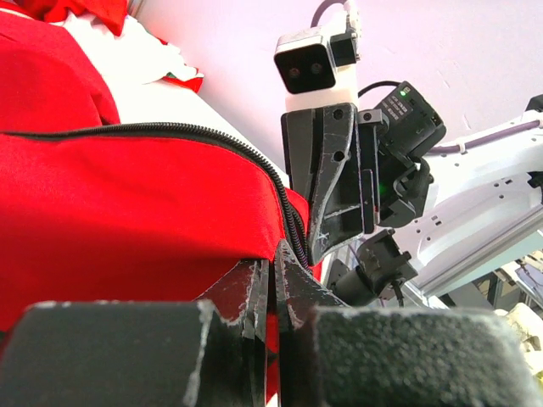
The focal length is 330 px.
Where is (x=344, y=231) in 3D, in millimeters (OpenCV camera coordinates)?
(56, 19, 257)

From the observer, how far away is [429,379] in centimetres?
2.9

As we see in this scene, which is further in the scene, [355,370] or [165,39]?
[165,39]

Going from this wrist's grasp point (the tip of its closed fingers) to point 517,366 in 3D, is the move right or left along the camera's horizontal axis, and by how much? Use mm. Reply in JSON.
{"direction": "right", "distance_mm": 22}

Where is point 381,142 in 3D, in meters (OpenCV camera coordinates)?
(0.104, -0.061, 0.315)

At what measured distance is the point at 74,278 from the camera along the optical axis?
120mm

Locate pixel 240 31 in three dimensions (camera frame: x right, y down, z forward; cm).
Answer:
(-7.2, -40.1, 75.6)

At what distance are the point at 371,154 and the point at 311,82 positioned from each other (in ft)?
0.24

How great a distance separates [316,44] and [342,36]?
2.2 centimetres

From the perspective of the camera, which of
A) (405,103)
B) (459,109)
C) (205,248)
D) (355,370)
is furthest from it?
(459,109)

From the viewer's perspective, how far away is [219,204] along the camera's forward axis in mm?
124

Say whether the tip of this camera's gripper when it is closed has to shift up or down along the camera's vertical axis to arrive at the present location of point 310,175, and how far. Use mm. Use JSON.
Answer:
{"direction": "up", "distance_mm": 40}

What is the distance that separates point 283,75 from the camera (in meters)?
0.26

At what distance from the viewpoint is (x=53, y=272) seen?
0.12 m

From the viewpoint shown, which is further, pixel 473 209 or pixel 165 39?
pixel 165 39

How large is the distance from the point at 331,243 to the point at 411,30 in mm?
603

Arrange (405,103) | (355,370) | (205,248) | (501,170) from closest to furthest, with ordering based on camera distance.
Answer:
(355,370) → (205,248) → (405,103) → (501,170)

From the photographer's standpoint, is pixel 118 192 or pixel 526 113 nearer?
pixel 118 192

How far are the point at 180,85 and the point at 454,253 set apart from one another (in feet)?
2.56

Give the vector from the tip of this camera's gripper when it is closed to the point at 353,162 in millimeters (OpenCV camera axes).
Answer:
(61, -52, 101)

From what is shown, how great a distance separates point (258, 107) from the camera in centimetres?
80.1

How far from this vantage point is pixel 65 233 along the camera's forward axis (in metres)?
0.12

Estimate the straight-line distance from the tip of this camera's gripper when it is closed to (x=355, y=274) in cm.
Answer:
43.2

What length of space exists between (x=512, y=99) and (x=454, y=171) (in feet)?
1.34

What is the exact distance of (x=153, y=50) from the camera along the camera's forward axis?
66.1cm

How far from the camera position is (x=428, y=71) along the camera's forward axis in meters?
0.66

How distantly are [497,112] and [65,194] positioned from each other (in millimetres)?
770
